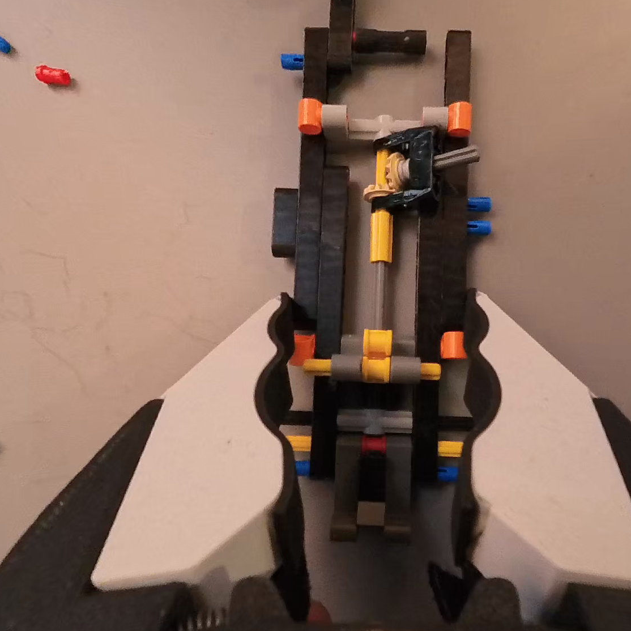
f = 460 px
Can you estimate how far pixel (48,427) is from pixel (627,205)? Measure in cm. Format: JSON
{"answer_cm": 21.4}

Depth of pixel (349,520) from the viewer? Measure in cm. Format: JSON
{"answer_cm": 13.4}

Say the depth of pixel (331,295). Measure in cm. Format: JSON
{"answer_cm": 14.8}

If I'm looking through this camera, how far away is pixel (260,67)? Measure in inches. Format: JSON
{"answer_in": 6.9}

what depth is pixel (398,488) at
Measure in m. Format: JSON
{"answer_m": 0.137}

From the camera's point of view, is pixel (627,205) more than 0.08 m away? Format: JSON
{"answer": true}

